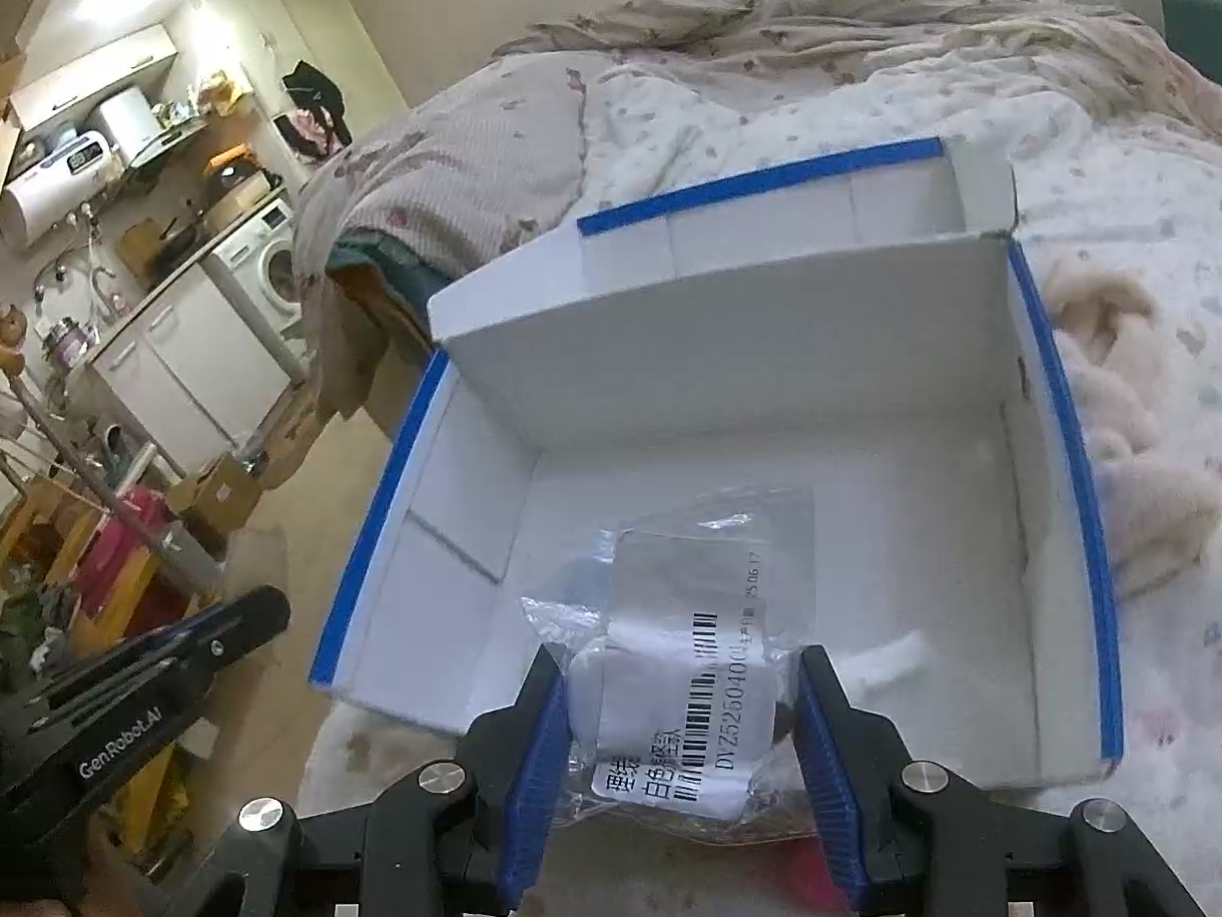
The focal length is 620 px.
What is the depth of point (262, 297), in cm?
220.4
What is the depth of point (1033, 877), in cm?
6.0
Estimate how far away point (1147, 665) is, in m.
0.23
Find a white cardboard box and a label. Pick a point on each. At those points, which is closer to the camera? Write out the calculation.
White cardboard box: at (836, 325), depth ≈ 29.7 cm
Label: at (686, 672), depth ≈ 10.5 cm
Compare the depths: 10.5 < 29.7
Answer: label
